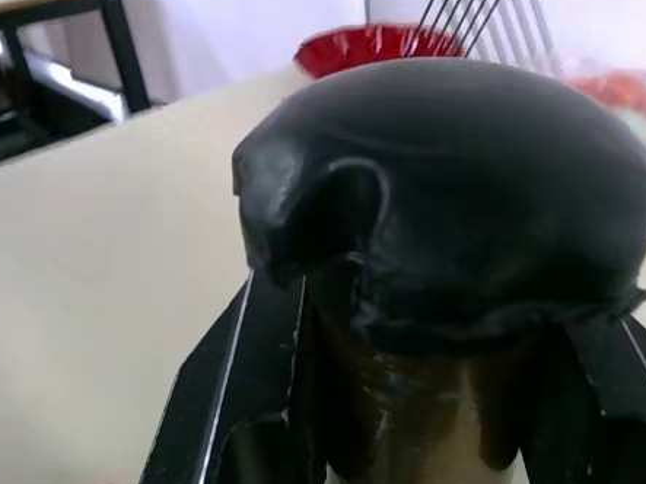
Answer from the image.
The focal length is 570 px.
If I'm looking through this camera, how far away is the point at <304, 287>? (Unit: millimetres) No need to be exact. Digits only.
74

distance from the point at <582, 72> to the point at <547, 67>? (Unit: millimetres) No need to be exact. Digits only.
43

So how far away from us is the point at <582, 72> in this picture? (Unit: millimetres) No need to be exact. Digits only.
702

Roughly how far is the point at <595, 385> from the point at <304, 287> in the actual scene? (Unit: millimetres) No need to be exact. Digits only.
36

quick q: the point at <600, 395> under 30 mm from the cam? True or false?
False

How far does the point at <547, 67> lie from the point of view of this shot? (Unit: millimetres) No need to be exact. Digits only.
717

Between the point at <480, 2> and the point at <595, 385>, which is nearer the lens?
point at <595, 385>

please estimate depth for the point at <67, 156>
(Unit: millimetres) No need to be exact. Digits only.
706

